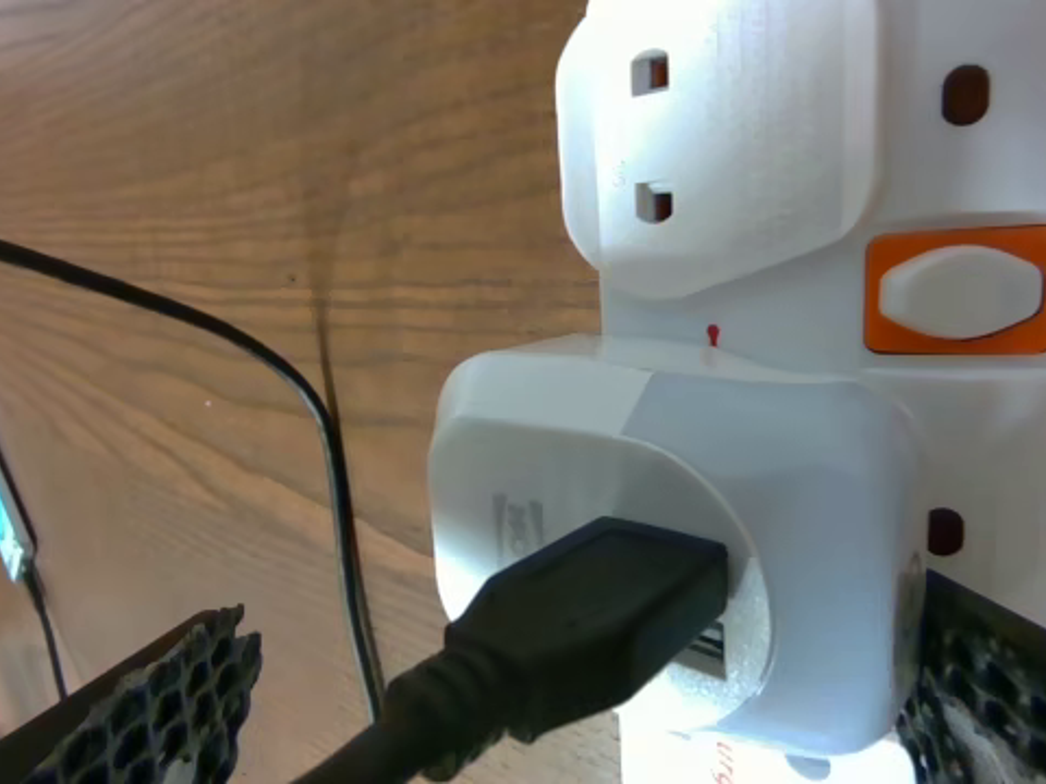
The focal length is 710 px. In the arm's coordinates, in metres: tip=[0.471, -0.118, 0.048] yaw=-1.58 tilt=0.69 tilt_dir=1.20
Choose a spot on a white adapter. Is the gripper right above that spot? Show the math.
White adapter: at (831, 151)
Spot straight below the gripper: (723, 515)
Offset right in the picture ≈ 0.024 m
Offset up in the picture ≈ 0.065 m
Picture right, in the arm's axes = (cos(yaw), sin(yaw)) = (cos(-1.58), sin(-1.58)) = (-0.009, -1.000)
Picture up, in the arm's axes = (-sin(yaw), cos(yaw)) = (1.000, -0.009)
Move = offset right · picture right + offset up · picture up = 0.024 · (-0.009, -1.000) + 0.065 · (1.000, -0.009) = (0.065, -0.025) m
Target = tip + move = (0.471, -0.118) + (0.065, -0.025) = (0.536, -0.143) m
Distance to move = √(0.065² + (-0.025)²) = 0.070 m
Lined up (within 0.02 m)? 0.070 ≥ 0.02, so no
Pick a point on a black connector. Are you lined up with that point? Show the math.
Black connector: at (578, 621)
Spot straight below the gripper: (723, 515)
Offset right in the picture ≈ 0.022 m (measured in the arm's xy plane; from this camera angle, the point appears left of the landing spot)
Offset up in the picture ≈ 0.021 m (measured in the arm's xy plane; from this camera angle, the point appears below the landing spot)
Picture right, in the arm's axes = (cos(yaw), sin(yaw)) = (cos(-1.58), sin(-1.58)) = (-0.009, -1.000)
Picture up, in the arm's axes = (-sin(yaw), cos(yaw)) = (1.000, -0.009)
Move = offset right · picture right + offset up · picture up = 0.022 · (-0.009, -1.000) + 0.021 · (1.000, -0.009) = (0.021, -0.022) m
Target = tip + move = (0.471, -0.118) + (0.021, -0.022) = (0.492, -0.140) m
Distance to move = √(0.021² + (-0.022)²) = 0.030 m
Lined up (within 0.02 m)? 0.030 ≥ 0.02, so no
